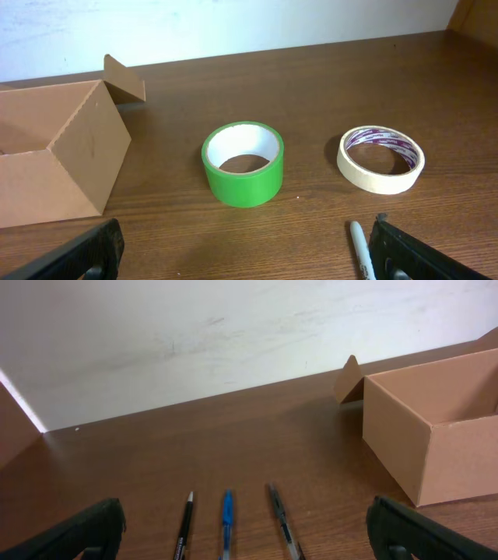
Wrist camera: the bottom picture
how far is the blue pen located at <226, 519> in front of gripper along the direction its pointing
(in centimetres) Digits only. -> 13.9
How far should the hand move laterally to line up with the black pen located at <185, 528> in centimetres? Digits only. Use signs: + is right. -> -7.6
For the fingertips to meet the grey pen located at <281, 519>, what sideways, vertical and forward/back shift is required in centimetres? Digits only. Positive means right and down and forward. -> [3.5, 15.0, 13.3]
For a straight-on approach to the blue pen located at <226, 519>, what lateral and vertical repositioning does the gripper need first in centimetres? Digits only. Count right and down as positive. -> [-2.6, 15.7]
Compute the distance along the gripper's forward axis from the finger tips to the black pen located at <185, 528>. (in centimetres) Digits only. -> 13.9
